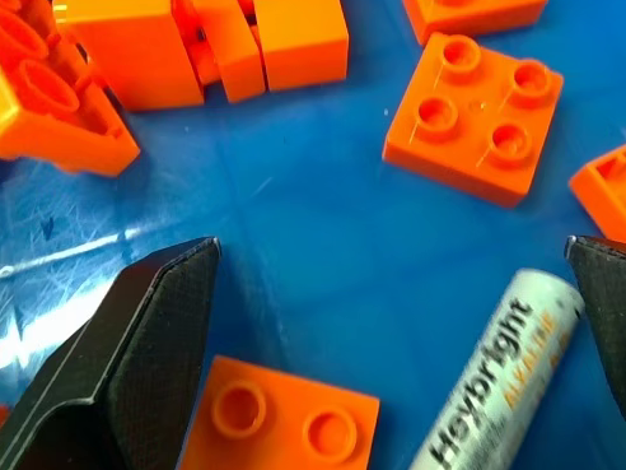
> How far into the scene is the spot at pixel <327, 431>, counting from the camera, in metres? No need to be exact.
0.09 m from the camera.
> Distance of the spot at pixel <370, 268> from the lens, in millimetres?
The camera is 105 mm from the spot at pixel <370, 268>.
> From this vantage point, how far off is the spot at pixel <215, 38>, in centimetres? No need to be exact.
That's 11 cm.
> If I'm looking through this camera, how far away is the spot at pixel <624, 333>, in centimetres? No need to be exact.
It's 8 cm away.
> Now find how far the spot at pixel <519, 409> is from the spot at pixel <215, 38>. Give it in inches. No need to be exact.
Close to 4 in.
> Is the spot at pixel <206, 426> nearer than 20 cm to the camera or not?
Yes
